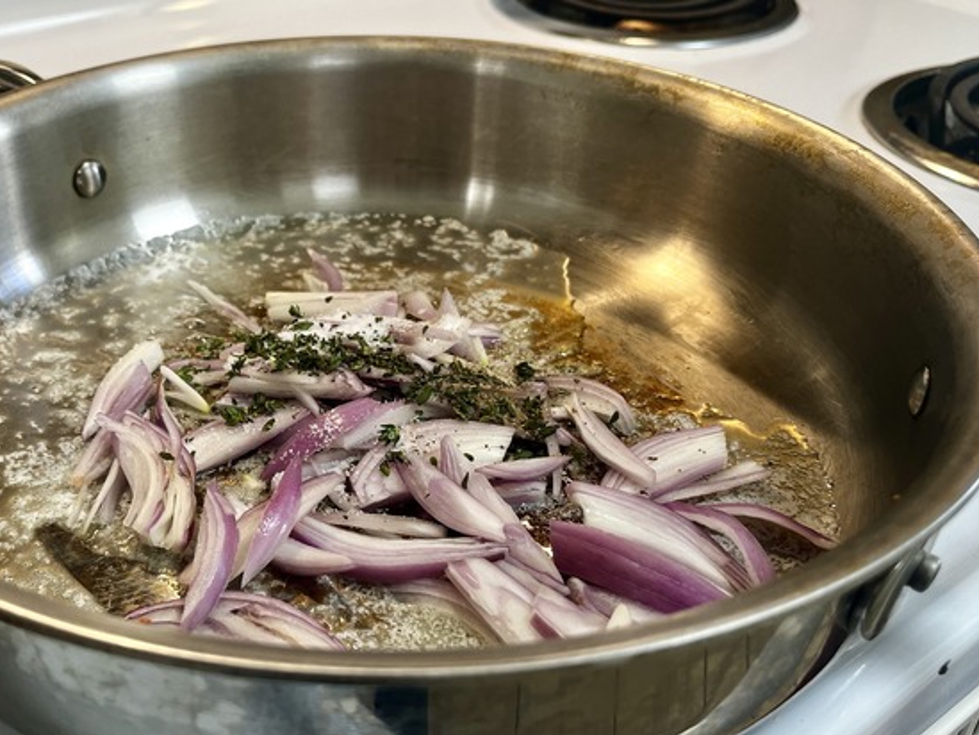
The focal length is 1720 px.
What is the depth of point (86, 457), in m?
0.38
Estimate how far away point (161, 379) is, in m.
0.41
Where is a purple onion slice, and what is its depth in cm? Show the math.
Position in the image: (391, 552)
Opposite edges: (293, 537), (501, 555)
Apparent size = sqrt((501 - 293)^2 + (555 - 537)^2) = 209 px
True size ≈ 4.3 cm
Depth = focal length * true size / apparent size = 1720 * 4.3 / 209 = 35.4 cm
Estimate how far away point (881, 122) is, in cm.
49.7
